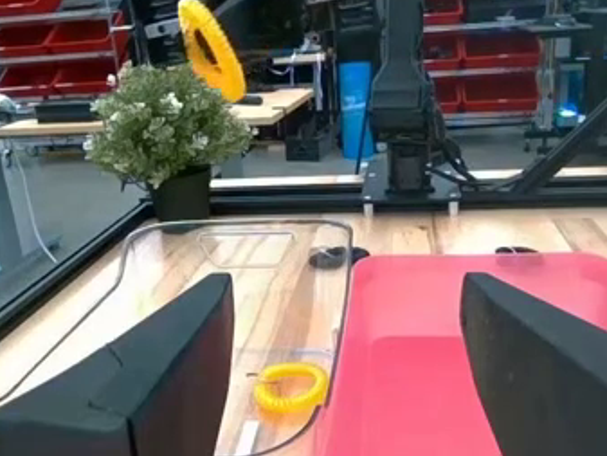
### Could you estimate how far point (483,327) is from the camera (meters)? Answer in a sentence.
Point (483,327) appears at a camera distance of 0.097 m.

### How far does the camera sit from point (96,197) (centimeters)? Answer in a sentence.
In this image, the depth of point (96,197) is roughly 385.9 cm.

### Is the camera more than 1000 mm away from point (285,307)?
No.

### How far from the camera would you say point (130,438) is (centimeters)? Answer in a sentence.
Point (130,438) appears at a camera distance of 5.9 cm.

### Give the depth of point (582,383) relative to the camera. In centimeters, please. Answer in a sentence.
The z-distance from the camera to point (582,383) is 7.0 cm.

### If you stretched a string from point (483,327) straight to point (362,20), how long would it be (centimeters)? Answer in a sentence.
Measured point to point, point (483,327) and point (362,20) are 31.6 cm apart.

